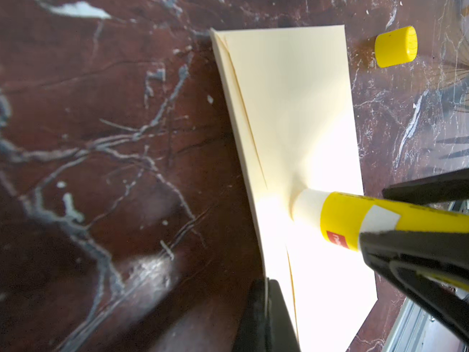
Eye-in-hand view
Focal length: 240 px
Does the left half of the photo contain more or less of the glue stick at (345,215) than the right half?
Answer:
less
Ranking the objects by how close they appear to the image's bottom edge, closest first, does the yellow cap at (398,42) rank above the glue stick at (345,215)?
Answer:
no
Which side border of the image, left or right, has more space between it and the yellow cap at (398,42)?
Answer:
left
